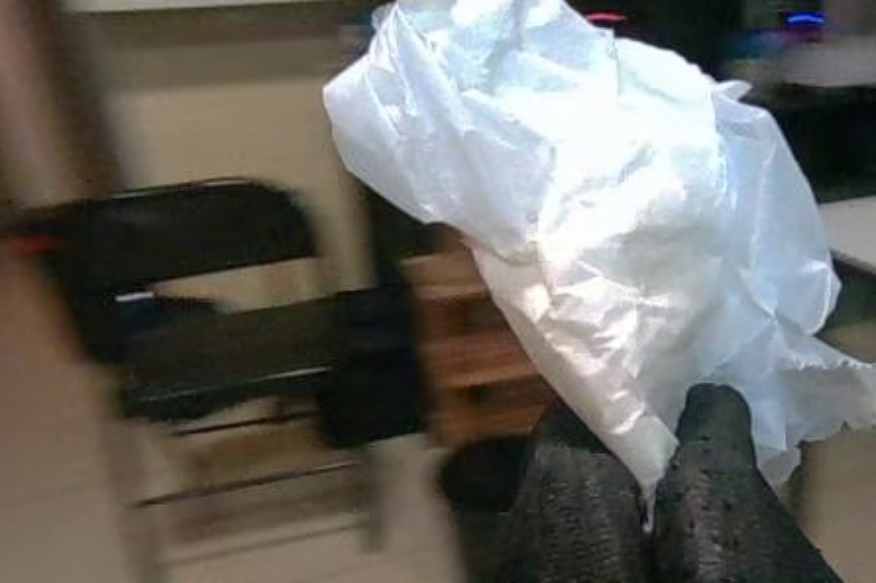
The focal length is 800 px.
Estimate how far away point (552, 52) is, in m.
0.094
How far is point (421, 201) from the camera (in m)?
0.096
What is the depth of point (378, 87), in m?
0.091
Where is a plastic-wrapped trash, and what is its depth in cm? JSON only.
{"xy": [633, 212], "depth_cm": 8.9}
